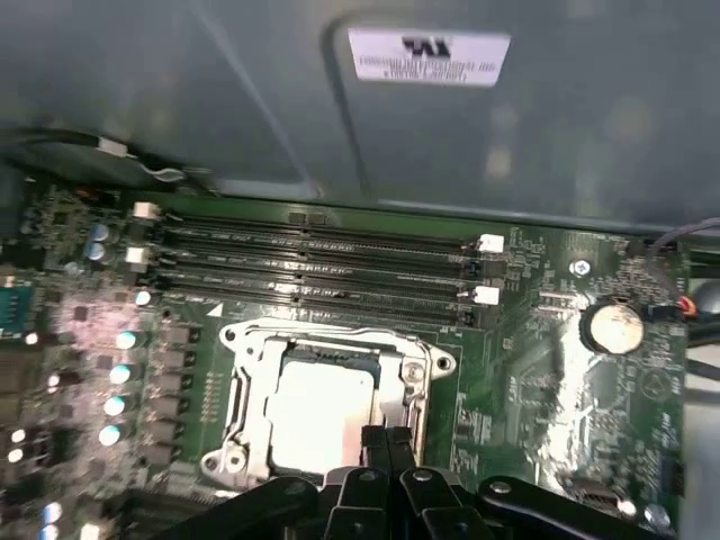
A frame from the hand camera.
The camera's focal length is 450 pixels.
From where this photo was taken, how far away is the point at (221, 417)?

About 19.5 cm

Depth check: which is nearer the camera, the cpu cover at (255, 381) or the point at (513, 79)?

The point at (513, 79)

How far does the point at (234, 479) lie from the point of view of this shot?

About 18.9 cm

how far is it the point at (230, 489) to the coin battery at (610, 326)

About 17.2 cm

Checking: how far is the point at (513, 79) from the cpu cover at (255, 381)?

About 15.0 cm

